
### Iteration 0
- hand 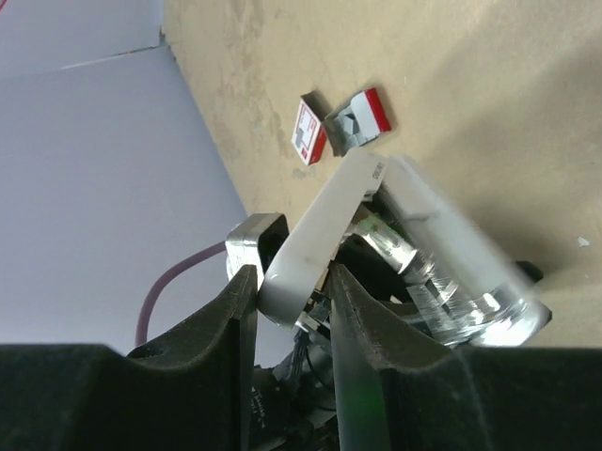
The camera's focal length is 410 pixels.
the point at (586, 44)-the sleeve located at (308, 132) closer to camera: the point at (586, 44)
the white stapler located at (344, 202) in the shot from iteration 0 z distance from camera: 16 cm

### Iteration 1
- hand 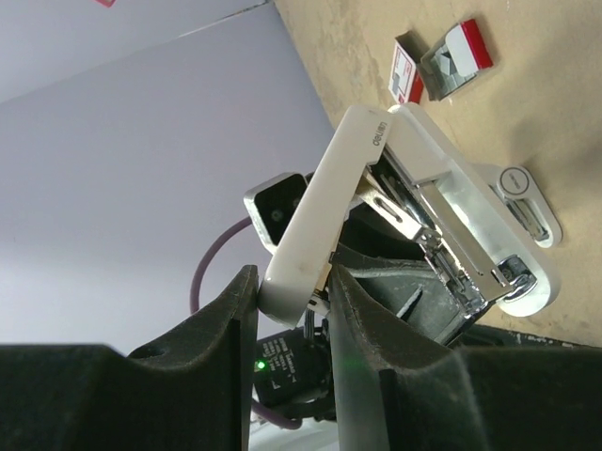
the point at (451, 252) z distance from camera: 17 cm
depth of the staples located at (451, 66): 31 cm
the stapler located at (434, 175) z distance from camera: 18 cm

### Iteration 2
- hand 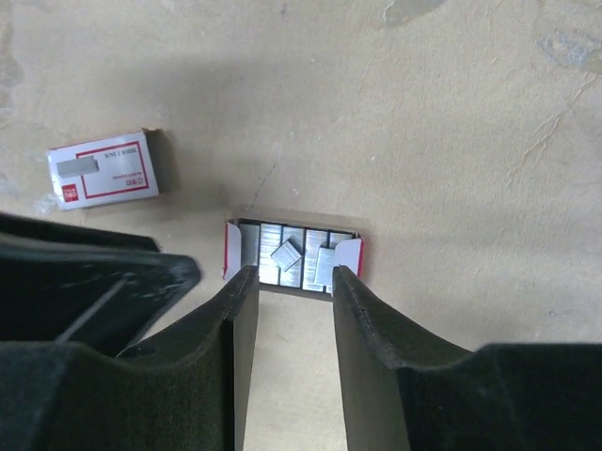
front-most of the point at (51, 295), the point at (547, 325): the point at (51, 295)
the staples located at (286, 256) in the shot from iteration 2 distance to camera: 22 cm
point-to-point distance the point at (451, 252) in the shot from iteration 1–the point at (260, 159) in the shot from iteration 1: 72 cm

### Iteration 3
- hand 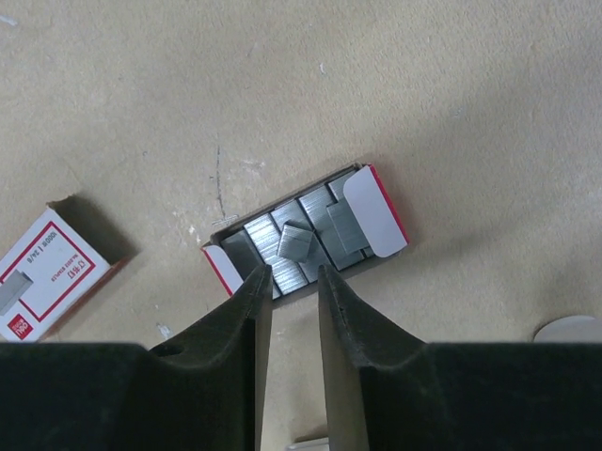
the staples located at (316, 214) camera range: 16 cm
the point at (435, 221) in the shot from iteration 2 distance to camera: 22 cm
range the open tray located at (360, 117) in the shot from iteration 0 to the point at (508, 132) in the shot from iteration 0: 12 cm
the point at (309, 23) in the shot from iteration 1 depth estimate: 65 cm
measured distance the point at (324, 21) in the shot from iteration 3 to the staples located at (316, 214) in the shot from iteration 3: 7 cm
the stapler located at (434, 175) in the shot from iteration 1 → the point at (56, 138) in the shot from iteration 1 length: 90 cm
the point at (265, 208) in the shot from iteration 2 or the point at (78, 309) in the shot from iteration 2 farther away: the point at (265, 208) in the shot from iteration 2
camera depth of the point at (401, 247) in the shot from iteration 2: 22 cm
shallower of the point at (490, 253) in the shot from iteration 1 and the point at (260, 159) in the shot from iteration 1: the point at (490, 253) in the shot from iteration 1
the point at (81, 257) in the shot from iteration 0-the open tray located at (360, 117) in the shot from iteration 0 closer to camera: the open tray located at (360, 117) in the shot from iteration 0
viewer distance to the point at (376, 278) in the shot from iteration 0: 28 cm
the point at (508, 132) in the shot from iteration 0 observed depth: 23 cm
